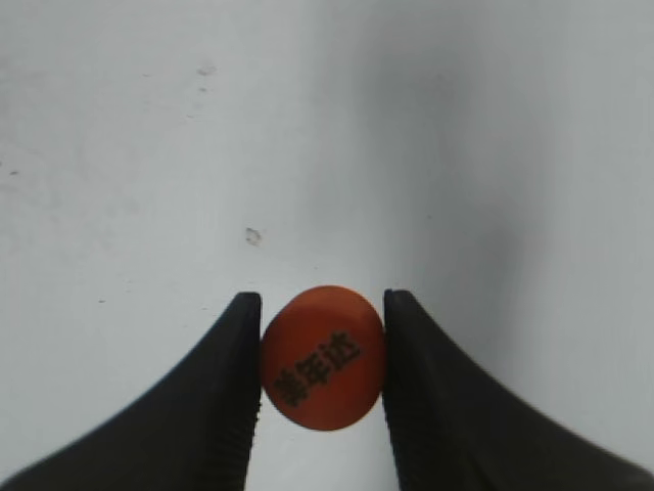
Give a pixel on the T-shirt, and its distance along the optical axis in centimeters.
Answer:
T-shirt not found
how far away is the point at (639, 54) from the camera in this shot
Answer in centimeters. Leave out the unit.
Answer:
22.9
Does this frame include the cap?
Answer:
yes
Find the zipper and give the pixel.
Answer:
not in the image
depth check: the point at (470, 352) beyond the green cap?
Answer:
not in this picture
